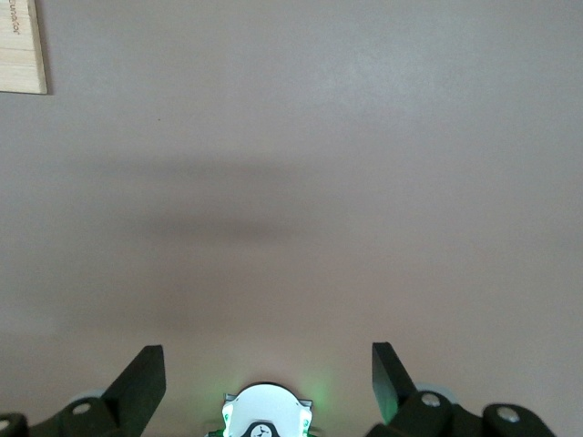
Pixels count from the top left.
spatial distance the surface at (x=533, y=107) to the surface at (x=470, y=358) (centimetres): 47.6
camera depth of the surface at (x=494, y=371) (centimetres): 70.2
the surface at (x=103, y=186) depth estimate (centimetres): 62.0
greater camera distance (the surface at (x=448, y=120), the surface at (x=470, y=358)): surface at (x=470, y=358)
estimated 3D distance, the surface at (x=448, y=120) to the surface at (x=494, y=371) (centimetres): 50.9
